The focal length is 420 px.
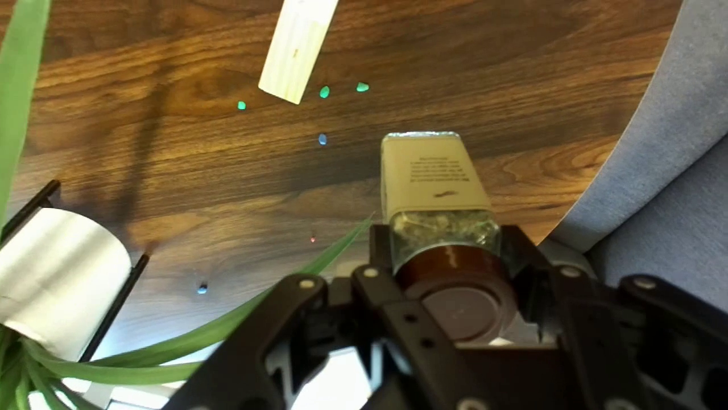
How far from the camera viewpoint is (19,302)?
0.904 ft

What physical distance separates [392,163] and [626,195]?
1180mm

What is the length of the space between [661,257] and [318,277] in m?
1.25

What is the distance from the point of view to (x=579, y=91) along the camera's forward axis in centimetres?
31.1

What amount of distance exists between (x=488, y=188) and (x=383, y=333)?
290 millimetres

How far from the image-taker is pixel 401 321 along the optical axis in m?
0.10

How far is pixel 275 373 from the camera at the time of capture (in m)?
0.09

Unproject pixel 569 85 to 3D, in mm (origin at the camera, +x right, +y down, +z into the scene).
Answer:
(149, -89, 308)

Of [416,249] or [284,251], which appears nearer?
[416,249]

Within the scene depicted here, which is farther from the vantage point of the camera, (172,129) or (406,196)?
(172,129)

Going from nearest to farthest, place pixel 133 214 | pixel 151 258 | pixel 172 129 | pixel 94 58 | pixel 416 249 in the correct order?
pixel 416 249 → pixel 94 58 → pixel 172 129 → pixel 133 214 → pixel 151 258

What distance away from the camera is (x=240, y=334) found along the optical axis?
3.81 inches

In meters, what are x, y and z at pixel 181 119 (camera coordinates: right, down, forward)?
(-0.141, -0.066, 0.319)

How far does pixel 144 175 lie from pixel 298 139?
136 mm

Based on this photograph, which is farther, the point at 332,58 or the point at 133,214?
the point at 133,214

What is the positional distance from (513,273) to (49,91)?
339 millimetres

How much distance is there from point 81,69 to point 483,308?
31.4cm

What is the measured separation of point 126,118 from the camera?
0.32 m

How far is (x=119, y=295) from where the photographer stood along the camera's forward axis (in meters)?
0.36

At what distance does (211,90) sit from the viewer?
1.002 feet

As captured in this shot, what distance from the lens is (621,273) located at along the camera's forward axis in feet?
3.89

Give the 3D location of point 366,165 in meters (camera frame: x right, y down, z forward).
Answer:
(0.000, -0.034, 0.347)

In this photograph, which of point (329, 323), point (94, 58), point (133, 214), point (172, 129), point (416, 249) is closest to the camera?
point (329, 323)
